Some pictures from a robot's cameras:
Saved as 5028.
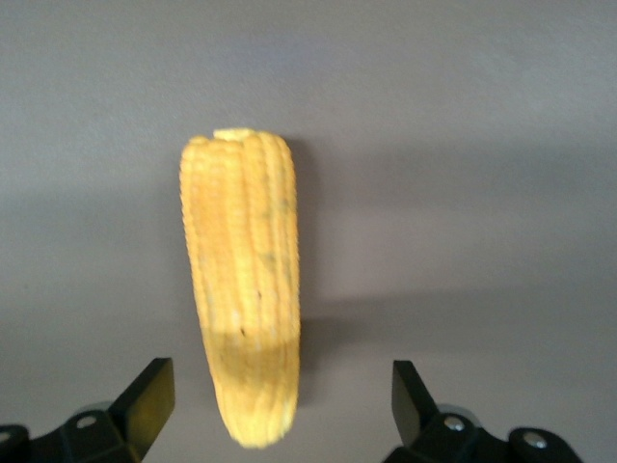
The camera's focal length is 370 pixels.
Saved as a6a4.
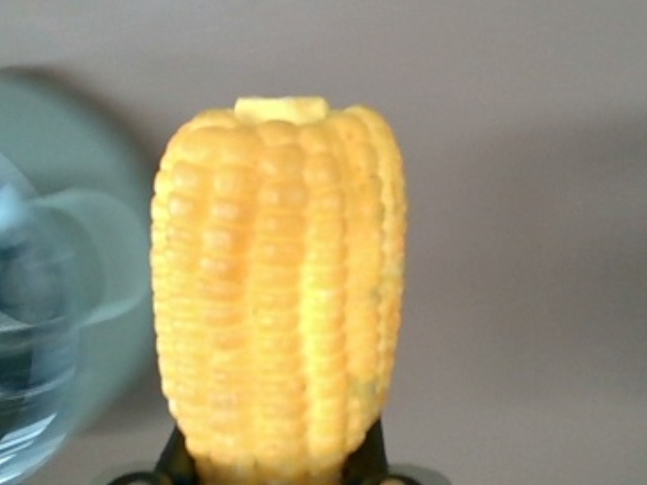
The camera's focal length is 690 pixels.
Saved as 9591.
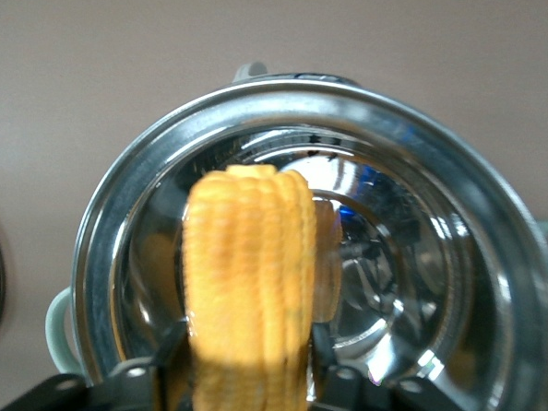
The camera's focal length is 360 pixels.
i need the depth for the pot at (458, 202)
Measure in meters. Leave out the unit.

0.162

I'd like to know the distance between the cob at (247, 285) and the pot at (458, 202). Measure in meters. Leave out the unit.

0.103

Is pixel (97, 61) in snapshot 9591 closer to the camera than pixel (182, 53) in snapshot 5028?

No

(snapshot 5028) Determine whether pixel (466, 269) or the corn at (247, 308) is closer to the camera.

corn at (247, 308)

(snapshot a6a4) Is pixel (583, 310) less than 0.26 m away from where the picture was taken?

No

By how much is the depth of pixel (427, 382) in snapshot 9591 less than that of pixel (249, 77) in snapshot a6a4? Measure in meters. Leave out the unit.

0.325

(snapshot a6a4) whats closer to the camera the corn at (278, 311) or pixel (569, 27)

corn at (278, 311)

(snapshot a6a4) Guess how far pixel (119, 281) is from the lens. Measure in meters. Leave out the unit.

0.415

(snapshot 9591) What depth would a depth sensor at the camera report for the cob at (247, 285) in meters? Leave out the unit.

0.139

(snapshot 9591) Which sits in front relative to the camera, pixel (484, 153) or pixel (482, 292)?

pixel (482, 292)

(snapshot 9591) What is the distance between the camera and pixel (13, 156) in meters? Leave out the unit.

0.371

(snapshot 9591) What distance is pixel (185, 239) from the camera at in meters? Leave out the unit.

0.150

